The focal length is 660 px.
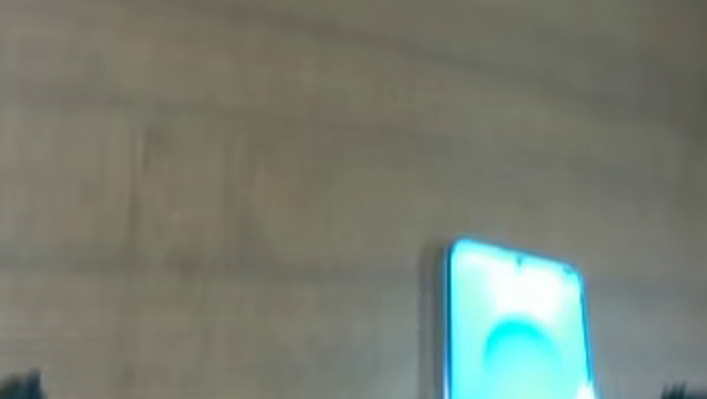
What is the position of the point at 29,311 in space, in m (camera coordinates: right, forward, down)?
(-0.089, 0.181, 0.031)

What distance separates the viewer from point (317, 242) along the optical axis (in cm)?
23.2

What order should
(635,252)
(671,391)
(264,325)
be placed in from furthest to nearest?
(635,252), (671,391), (264,325)

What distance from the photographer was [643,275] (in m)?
0.313

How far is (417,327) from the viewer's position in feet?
0.783

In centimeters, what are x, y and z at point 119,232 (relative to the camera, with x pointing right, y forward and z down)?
(-7.1, 20.0, 1.0)

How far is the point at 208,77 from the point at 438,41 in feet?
0.387

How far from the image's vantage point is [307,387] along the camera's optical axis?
0.211 meters

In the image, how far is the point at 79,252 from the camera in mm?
193

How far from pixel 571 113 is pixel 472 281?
0.131 m

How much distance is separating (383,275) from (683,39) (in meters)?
0.307

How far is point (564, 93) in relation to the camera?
0.336 metres

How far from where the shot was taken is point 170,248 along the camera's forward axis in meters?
0.206

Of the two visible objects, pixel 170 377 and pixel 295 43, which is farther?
pixel 295 43

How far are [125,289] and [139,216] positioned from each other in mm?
23

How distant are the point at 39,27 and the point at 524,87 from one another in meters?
0.216

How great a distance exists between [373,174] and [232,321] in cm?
8.2

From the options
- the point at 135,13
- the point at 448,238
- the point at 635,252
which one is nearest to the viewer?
the point at 135,13

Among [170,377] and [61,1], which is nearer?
[170,377]

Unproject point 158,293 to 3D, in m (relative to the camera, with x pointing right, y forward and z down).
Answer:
(-0.059, 0.199, 0.028)

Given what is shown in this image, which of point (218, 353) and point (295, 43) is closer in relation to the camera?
point (218, 353)

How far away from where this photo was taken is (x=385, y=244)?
0.806 ft

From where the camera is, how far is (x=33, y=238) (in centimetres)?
18.8
